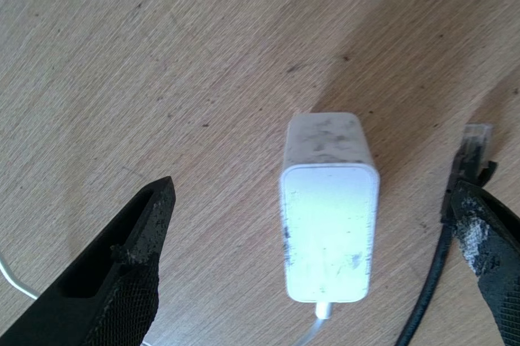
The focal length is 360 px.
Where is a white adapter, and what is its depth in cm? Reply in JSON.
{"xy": [329, 175], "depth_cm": 8.5}
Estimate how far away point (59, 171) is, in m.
0.169
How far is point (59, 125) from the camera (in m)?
0.163
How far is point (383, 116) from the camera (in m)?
0.149
